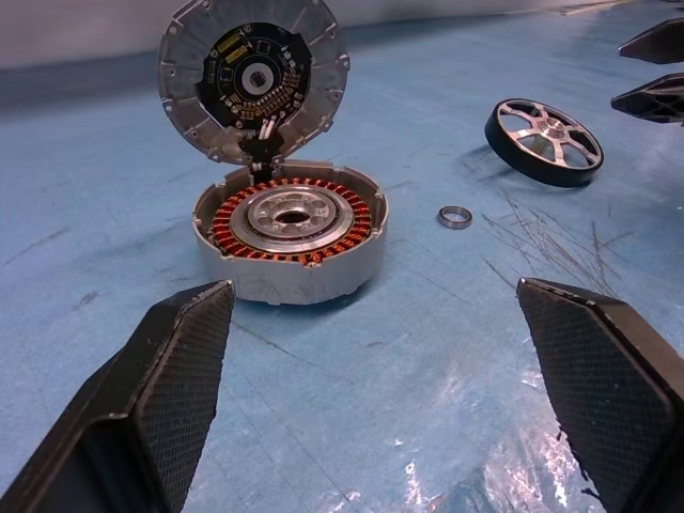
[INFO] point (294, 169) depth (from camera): 234 millimetres
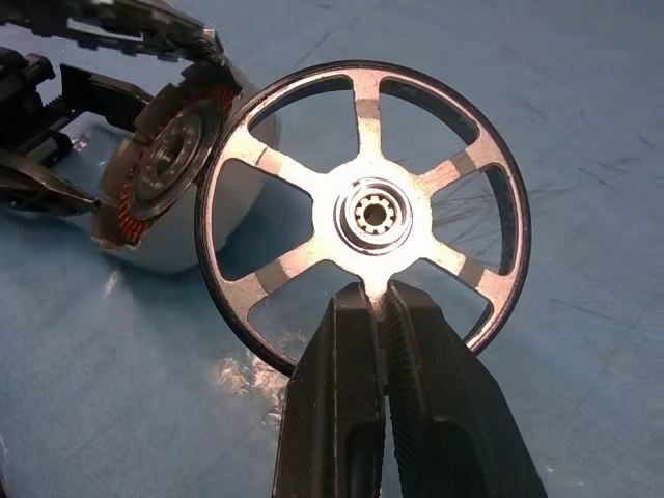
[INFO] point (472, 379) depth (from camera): 68 millimetres
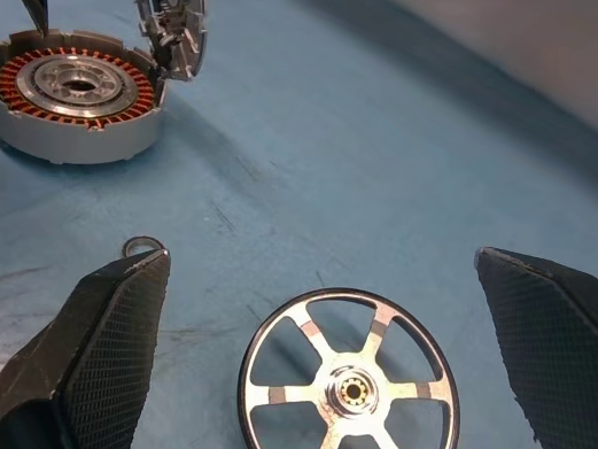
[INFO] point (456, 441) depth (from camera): 169 millimetres
